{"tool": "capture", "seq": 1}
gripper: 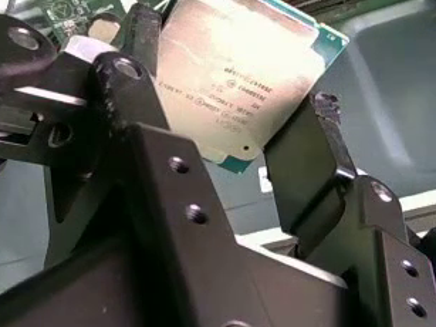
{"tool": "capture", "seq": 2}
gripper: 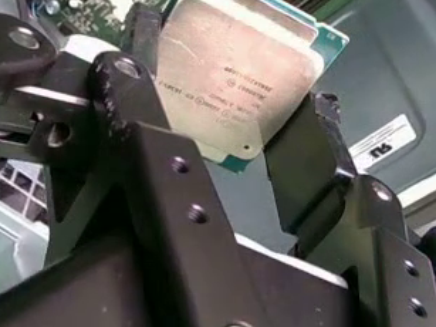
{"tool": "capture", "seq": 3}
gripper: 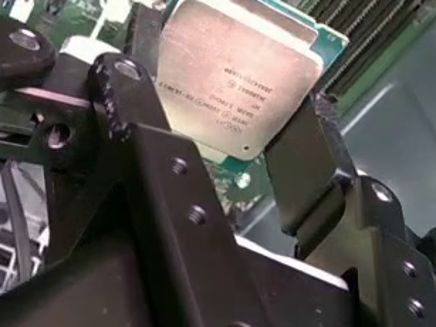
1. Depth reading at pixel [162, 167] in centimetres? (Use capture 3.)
8.5 cm
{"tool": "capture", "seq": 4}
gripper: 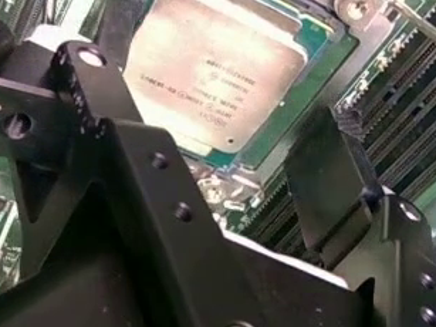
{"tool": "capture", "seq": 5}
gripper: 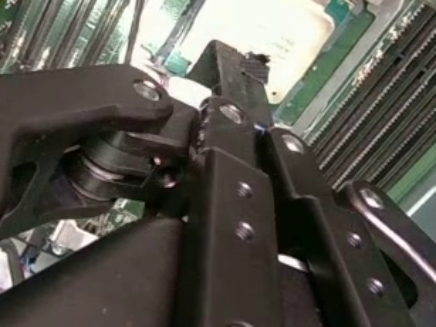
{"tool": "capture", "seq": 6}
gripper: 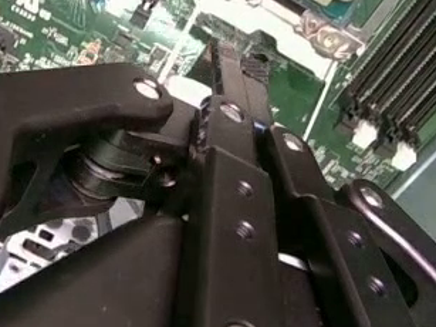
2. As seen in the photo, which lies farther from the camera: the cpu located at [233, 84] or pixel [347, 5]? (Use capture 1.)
pixel [347, 5]
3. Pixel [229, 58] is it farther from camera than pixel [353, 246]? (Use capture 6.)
yes
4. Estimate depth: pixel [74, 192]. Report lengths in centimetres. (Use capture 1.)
10.8 cm
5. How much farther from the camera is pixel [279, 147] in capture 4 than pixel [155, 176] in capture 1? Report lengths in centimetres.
8.6 cm
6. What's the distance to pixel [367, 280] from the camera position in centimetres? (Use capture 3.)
9.6 cm
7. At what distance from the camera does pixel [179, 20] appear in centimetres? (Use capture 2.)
13.4 cm
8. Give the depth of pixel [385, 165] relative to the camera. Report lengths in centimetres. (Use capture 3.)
23.0 cm
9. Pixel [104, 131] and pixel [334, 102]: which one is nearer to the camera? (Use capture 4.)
pixel [104, 131]
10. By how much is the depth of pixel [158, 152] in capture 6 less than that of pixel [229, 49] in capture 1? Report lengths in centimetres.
2.7 cm
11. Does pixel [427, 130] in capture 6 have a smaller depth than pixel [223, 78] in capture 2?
no
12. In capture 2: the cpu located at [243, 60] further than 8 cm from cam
yes
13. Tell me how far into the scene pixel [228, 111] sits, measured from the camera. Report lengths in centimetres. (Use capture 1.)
15.2 cm
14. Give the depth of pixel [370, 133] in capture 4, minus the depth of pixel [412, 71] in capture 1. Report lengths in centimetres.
-11.1 cm
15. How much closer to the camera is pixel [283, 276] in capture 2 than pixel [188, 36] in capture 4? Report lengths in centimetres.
4.6 cm
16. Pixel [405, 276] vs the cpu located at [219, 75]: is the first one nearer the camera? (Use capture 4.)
yes
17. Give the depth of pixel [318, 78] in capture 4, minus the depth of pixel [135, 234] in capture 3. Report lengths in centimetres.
7.4 cm
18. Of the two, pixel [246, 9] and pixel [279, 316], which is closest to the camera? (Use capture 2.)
pixel [279, 316]
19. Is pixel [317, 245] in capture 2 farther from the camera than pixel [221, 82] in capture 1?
no
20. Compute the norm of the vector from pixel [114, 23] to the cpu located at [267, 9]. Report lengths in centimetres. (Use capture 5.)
5.4 cm
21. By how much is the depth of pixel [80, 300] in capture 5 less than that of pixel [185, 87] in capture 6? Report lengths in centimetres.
7.1 cm
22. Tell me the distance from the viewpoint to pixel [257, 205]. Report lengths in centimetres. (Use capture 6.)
9.3 cm
